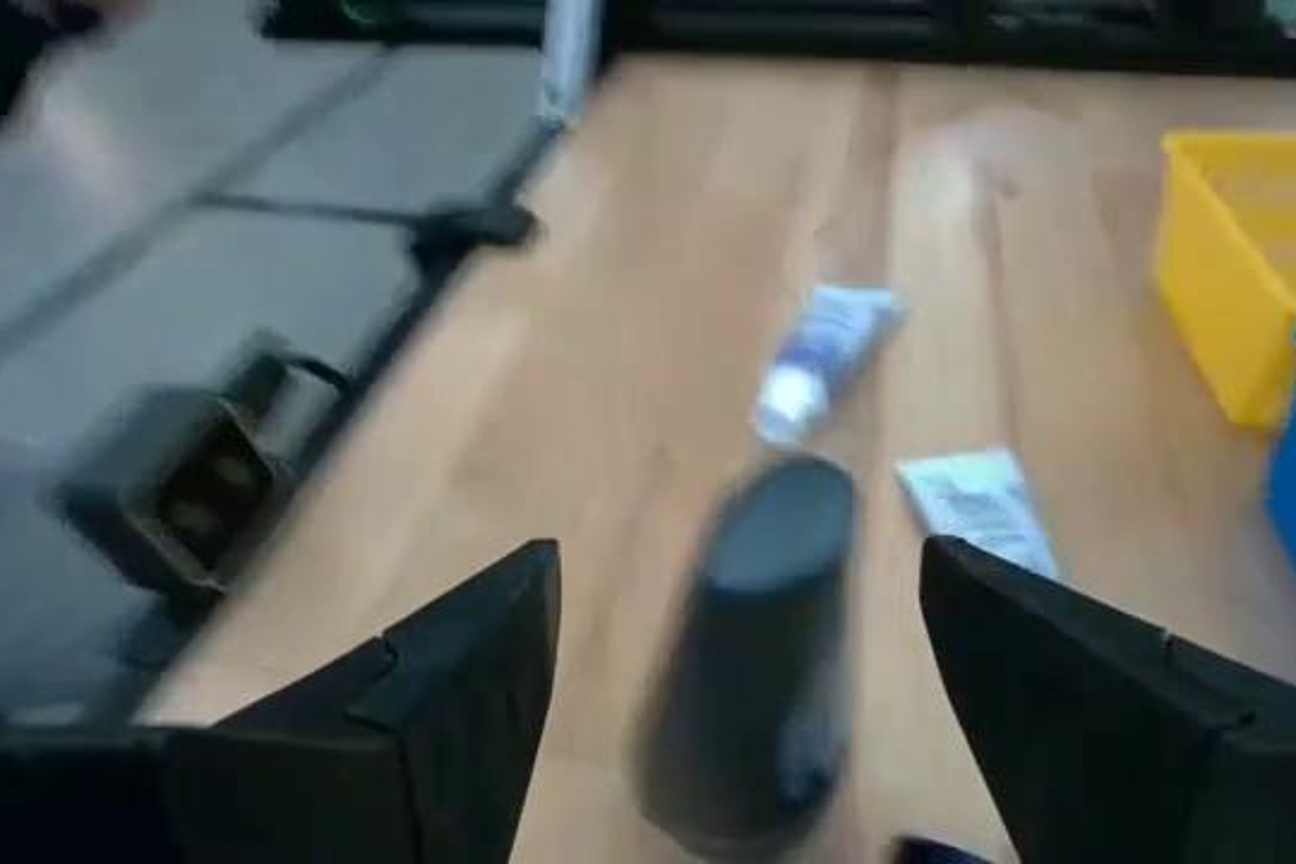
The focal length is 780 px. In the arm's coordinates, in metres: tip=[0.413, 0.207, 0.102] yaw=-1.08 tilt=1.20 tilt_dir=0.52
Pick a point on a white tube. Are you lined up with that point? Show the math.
White tube: pixel (848, 315)
Where the gripper would land, going straight down: (737, 567)
Offset right in the picture ≈ 0.053 m
Offset up in the picture ≈ 0.177 m
Picture right, in the arm's axes = (cos(yaw), sin(yaw)) = (cos(-1.08), sin(-1.08)) = (0.471, -0.882)
Picture up, in the arm's axes = (-sin(yaw), cos(yaw)) = (0.882, 0.471)
Move = offset right × picture right + offset up × picture up = 0.053 × (0.471, -0.882) + 0.177 × (0.882, 0.471) = (0.181, 0.037) m
Target = tip + move = (0.413, 0.207) + (0.181, 0.037) = (0.594, 0.244) m
Length of the move = √(0.181² + 0.037²) = 0.185 m
Lined up (within 0.02 m)? 0.185 ≥ 0.02, so no
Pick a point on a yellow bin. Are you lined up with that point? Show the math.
Yellow bin: pixel (1292, 243)
Where the gripper would land, going straight down: (737, 567)
Offset right in the picture ≈ 0.224 m
Offset up in the picture ≈ 0.199 m
Picture right, in the arm's axes = (cos(yaw), sin(yaw)) = (cos(-1.08), sin(-1.08)) = (0.471, -0.882)
Picture up, in the arm's axes = (-sin(yaw), cos(yaw)) = (0.882, 0.471)
Move = offset right × picture right + offset up × picture up = 0.224 × (0.471, -0.882) + 0.199 × (0.882, 0.471) = (0.281, -0.104) m
Target = tip + move = (0.413, 0.207) + (0.281, -0.104) = (0.694, 0.103) m
Length of the move = √(0.281² + (-0.104)²) = 0.300 m
Lined up (within 0.02 m)? 0.300 ≥ 0.02, so no
